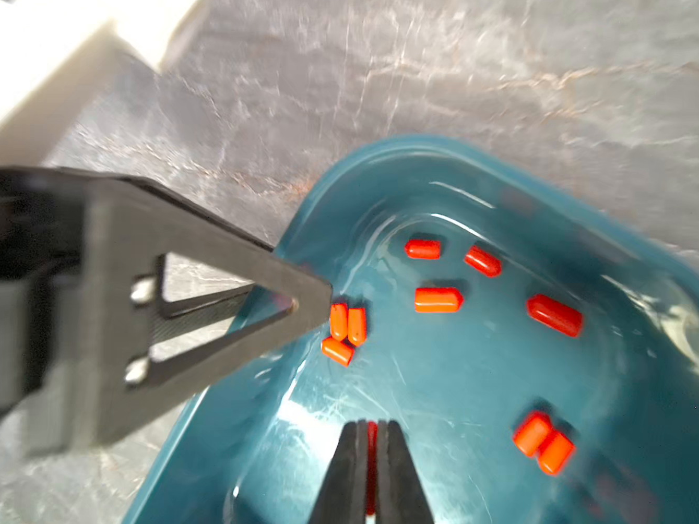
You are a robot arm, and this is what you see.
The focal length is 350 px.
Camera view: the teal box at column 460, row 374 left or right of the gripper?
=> right
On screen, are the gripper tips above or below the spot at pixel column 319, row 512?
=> above
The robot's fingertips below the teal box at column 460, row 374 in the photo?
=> yes
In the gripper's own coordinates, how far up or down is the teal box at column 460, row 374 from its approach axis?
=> 4.7 cm down
